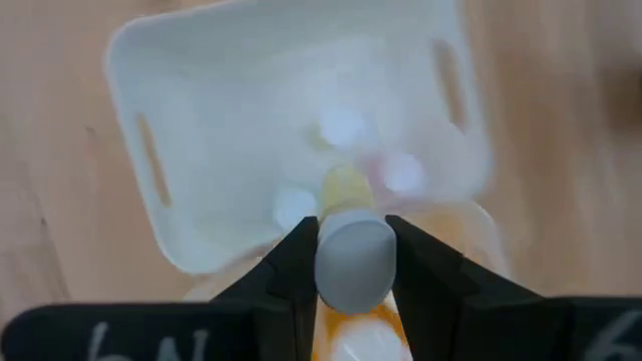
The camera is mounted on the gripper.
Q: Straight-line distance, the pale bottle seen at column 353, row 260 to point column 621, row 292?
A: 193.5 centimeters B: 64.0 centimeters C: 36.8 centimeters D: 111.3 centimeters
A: C
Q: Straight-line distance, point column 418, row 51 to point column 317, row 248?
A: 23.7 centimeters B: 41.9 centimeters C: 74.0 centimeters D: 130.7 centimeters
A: A
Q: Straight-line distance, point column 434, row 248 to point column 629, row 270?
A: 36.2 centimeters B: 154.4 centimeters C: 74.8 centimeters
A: A
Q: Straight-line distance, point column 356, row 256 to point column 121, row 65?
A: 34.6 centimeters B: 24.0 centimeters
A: B
